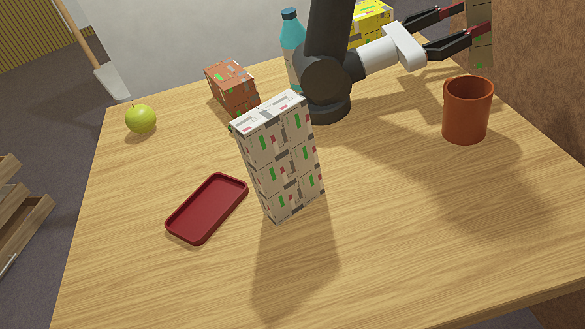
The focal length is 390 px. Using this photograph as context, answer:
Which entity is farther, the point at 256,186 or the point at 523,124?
the point at 523,124

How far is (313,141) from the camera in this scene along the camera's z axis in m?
0.55

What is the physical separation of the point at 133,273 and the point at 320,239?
28.5cm

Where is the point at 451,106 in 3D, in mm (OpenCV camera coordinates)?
(249, -91, 603)

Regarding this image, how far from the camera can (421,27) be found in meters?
0.75

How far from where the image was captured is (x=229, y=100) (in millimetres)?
792

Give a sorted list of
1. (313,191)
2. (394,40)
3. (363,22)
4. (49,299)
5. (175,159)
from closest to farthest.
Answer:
(313,191) < (394,40) < (175,159) < (363,22) < (49,299)

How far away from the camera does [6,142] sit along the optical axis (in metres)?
2.39

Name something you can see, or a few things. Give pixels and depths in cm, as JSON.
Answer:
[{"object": "box", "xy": [280, 155], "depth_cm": 52.0}, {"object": "tray", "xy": [206, 208], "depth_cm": 64.3}, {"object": "mug", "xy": [466, 113], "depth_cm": 59.4}]

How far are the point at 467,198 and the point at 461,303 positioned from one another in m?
0.17

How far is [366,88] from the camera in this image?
81.3 cm

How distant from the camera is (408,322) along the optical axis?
449 millimetres

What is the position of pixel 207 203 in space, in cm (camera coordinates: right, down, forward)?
(-14.3, 6.7, 65.1)

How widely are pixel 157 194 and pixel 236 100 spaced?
9.81 inches

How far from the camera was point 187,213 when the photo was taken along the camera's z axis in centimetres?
64.3

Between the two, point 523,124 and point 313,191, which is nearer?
point 313,191

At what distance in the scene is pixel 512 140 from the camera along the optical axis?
0.62 meters

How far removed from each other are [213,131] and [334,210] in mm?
345
